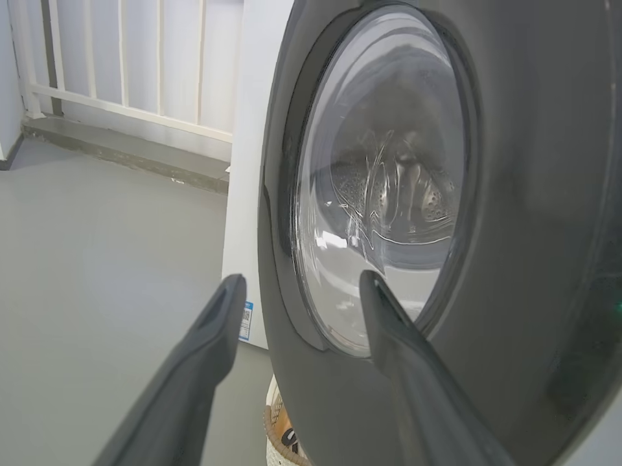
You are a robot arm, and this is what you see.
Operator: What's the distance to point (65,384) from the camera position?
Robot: 52.8 cm
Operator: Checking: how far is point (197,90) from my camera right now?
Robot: 125.9 cm
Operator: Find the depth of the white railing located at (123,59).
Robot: 127.3 cm
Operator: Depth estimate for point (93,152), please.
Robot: 135.4 cm
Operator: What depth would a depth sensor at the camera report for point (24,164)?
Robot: 119.6 cm
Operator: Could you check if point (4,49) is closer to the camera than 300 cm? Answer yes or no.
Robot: yes
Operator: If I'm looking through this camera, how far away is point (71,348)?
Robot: 58.8 cm
